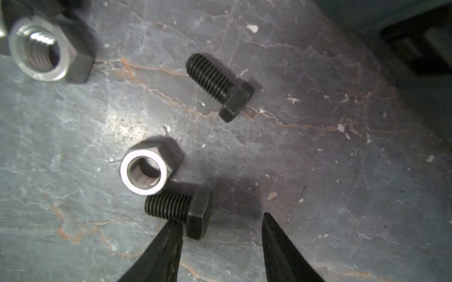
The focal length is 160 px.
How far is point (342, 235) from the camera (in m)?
0.11
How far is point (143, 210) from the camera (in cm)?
9.6
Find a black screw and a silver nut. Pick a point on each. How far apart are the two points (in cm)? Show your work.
Black screw: at (233, 95), depth ≈ 6.8 cm
Silver nut: at (49, 50), depth ≈ 7.5 cm
Offset in the image plane ≈ 8.9 cm
Depth offset = 7.5 − 6.8 = 0.7 cm
Total distance = √(offset in the image plane² + depth offset²) = √(8.9² + 0.7²) = 8.9 cm
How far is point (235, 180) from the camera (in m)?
0.10
